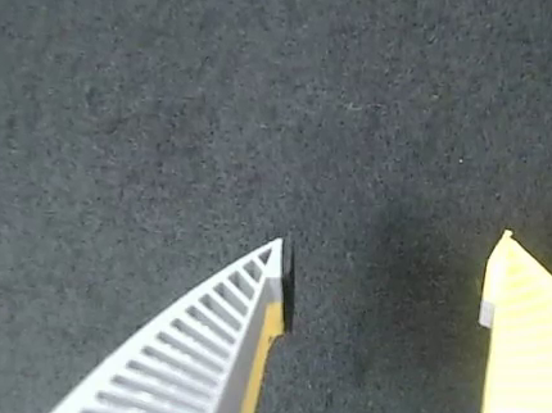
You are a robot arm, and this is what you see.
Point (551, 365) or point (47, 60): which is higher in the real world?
point (551, 365)

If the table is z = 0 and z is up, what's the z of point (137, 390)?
roughly 0.074 meters

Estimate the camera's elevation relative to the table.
roughly 0.159 meters

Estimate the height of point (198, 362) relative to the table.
roughly 0.068 meters

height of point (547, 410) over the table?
roughly 0.074 meters

